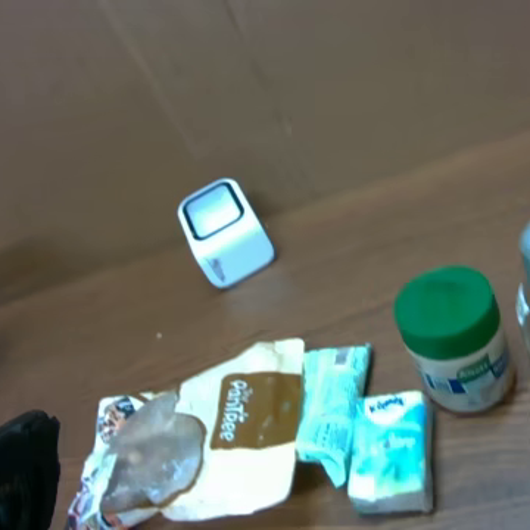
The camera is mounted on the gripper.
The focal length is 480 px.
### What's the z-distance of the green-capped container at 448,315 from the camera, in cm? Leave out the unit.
29.9

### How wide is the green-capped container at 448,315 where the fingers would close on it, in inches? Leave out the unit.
2.3

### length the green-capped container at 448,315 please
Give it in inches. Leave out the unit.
3.9

